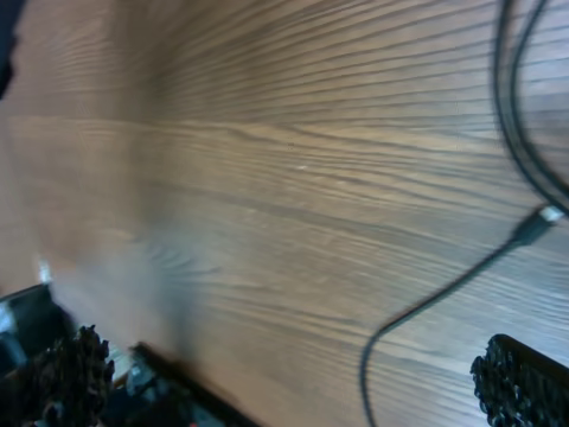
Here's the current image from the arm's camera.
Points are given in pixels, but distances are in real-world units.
[INFO] pixel (283, 400) distance from pixel (195, 122): 12.5 inches
[INFO] pixel (179, 170) depth estimate: 17.3 inches
[INFO] distance camera to pixel (110, 280): 26.0 inches
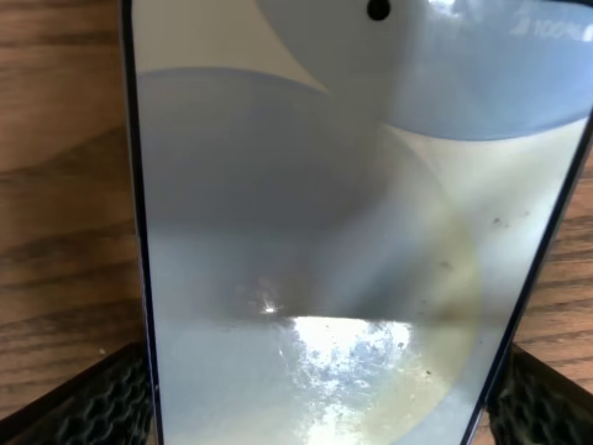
[INFO] pixel (353, 168) distance from pixel (241, 192): 0.7 inches
[INFO] pixel (30, 352) depth estimate: 3.9 inches
[INFO] distance camera to pixel (25, 110): 2.9 inches
